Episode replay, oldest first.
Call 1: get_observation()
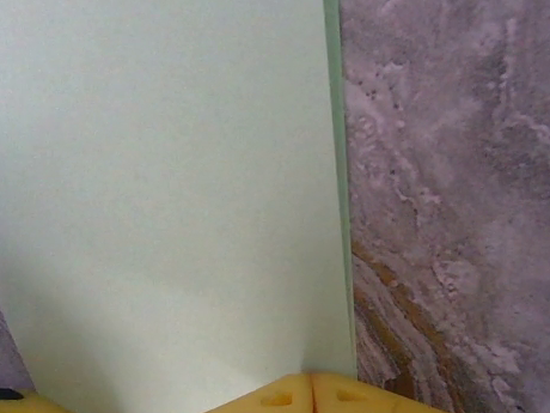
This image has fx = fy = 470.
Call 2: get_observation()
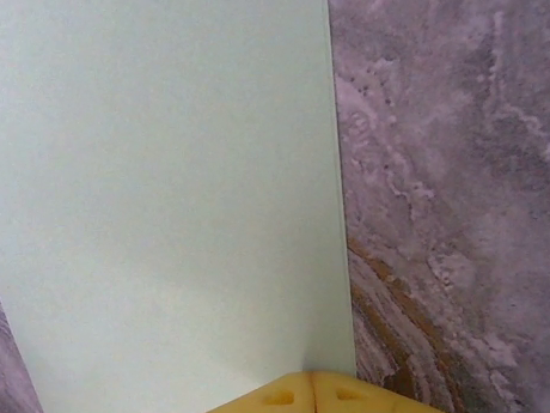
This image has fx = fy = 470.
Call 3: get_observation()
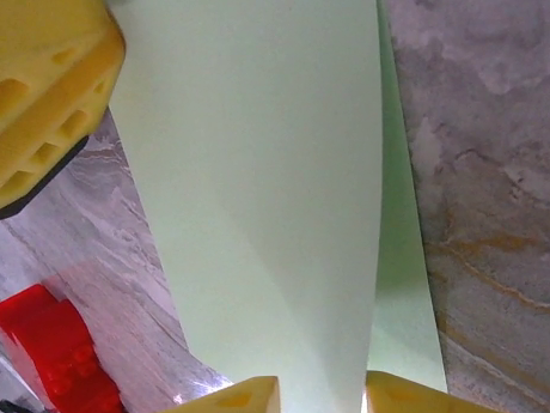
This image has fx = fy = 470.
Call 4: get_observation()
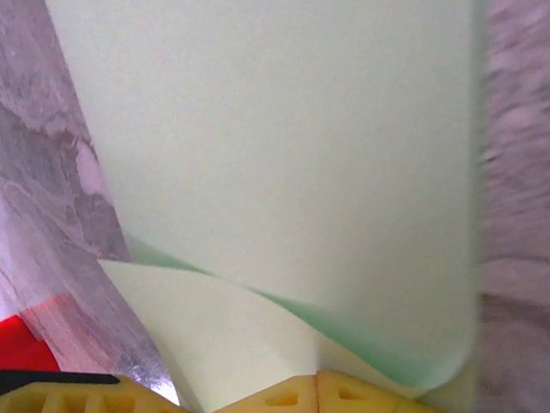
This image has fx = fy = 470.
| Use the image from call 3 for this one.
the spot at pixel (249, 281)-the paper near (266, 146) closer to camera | The paper near (266, 146). |
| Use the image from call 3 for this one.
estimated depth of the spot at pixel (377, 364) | 11.0 centimeters. |
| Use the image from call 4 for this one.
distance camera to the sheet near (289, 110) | 7.3 centimeters. |
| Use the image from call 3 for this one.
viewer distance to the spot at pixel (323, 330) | 11.9 centimeters. |
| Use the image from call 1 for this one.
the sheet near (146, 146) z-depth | 8.9 centimeters. |
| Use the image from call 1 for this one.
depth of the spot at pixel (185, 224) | 9.1 centimeters. |
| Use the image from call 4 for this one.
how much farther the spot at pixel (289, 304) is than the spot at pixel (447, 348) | 2.5 centimeters. |
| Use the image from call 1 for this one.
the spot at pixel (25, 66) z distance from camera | 9.5 centimeters. |
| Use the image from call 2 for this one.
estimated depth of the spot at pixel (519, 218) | 6.3 centimeters. |
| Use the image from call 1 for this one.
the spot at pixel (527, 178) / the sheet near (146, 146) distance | 6.5 centimeters. |
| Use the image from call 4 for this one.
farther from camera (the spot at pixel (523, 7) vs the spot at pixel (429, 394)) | The spot at pixel (429, 394). |
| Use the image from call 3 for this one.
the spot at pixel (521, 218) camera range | 7.1 centimeters. |
